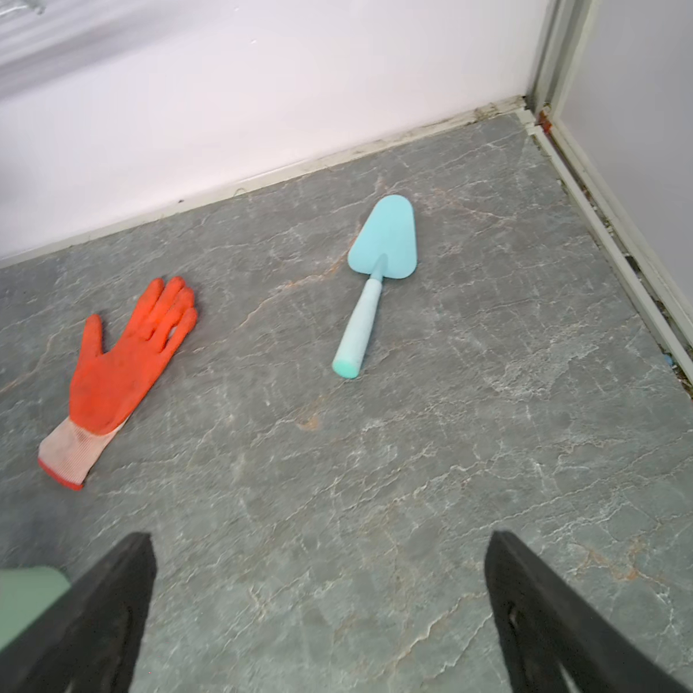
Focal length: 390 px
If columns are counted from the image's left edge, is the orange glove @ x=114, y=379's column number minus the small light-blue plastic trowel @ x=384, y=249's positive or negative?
negative
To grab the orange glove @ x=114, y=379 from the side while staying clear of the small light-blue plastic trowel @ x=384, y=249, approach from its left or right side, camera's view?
left
